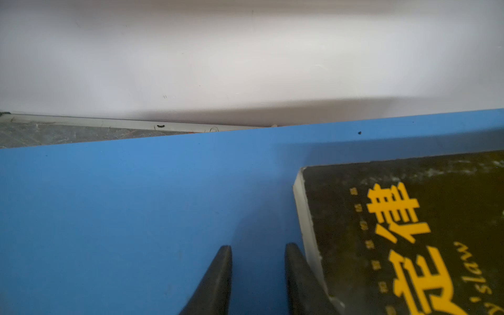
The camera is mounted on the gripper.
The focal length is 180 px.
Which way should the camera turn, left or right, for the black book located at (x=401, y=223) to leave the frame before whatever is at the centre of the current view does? Left
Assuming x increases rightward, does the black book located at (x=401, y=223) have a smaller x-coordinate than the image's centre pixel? No
